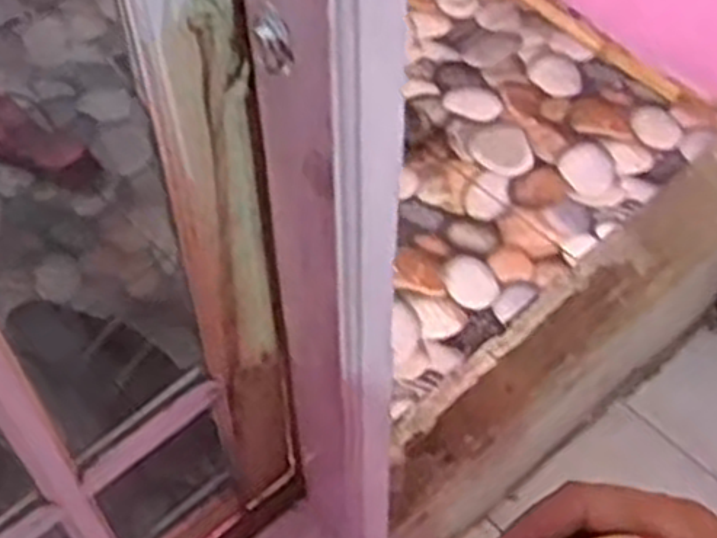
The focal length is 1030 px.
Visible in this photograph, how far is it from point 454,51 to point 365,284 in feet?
3.697

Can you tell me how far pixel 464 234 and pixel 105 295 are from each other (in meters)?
0.513

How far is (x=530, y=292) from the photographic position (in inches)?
55.95

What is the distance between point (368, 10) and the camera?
48.2 cm

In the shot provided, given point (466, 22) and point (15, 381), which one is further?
point (466, 22)

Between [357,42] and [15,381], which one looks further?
[15,381]

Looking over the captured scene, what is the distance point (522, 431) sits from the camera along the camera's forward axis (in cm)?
138.3

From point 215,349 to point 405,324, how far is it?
1.943ft

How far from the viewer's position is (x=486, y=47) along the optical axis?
1.717 metres

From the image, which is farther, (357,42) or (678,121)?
(678,121)

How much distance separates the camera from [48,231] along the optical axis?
4.849 ft

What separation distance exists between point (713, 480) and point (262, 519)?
910 mm

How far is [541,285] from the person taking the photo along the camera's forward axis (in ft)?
4.684

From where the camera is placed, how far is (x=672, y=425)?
1.670 metres

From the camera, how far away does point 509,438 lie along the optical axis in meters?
1.380

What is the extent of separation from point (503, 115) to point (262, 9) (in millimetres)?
1121

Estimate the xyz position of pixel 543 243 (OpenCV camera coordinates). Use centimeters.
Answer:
(25.6, -3.5, 145.6)

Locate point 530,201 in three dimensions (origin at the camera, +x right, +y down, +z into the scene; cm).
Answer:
(24.4, -9.6, 149.5)

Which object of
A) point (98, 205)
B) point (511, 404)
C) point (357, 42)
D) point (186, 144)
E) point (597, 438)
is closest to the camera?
point (357, 42)

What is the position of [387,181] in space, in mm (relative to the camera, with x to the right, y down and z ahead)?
(16, -50, 591)

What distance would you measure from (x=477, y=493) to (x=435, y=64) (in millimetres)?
689

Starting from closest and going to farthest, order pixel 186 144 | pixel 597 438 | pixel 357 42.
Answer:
1. pixel 357 42
2. pixel 186 144
3. pixel 597 438

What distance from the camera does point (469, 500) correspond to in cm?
140.6
